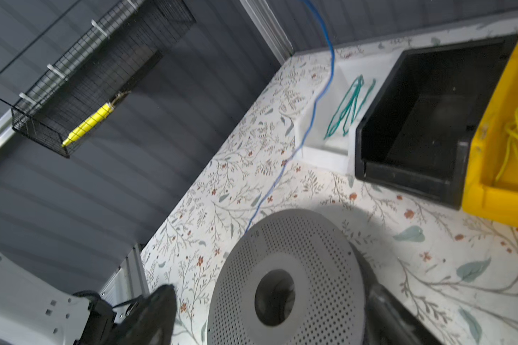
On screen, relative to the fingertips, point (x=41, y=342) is lower.
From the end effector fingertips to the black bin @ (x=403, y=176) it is 24.1 cm.
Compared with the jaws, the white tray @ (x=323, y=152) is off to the right.
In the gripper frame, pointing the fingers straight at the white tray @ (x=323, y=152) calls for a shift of 8.4 cm to the right and 6.7 cm down.
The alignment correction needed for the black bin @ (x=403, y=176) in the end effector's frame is 15.6 cm to the right and 5.0 cm down.
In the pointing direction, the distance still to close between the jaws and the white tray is 27.8 cm.
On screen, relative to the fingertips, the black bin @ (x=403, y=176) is higher.
